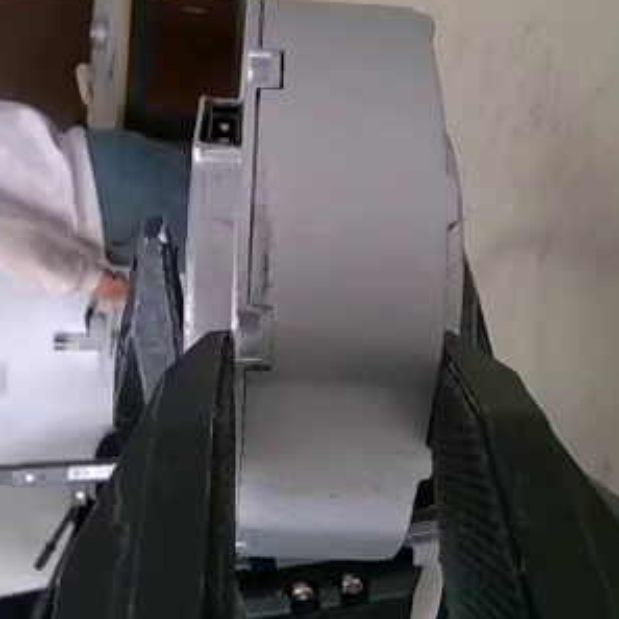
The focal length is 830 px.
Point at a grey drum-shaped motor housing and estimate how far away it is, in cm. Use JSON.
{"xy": [326, 242], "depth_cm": 9.0}
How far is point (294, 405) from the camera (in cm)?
9.2
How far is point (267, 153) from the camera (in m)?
0.094
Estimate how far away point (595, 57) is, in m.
0.246
